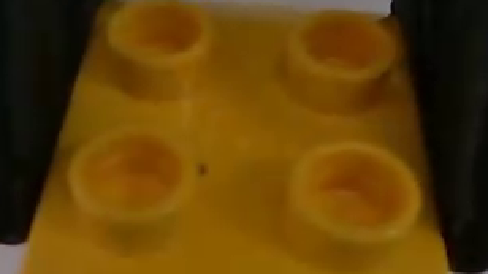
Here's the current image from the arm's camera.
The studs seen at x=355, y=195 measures 0.4 inches across.
